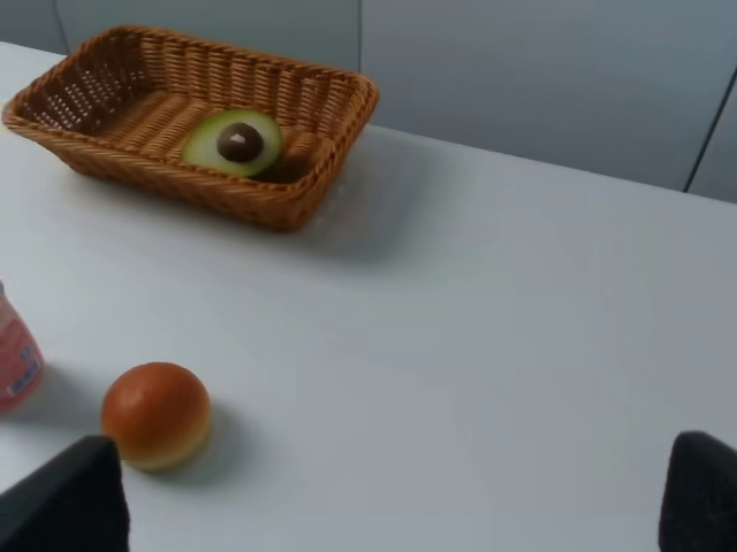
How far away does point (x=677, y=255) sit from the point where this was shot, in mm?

608 millimeters

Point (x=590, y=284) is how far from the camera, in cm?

57.8 centimeters

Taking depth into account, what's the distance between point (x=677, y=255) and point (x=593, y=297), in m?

0.098 meters

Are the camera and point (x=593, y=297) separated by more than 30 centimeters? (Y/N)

Y

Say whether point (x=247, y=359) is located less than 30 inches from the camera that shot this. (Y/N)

Y

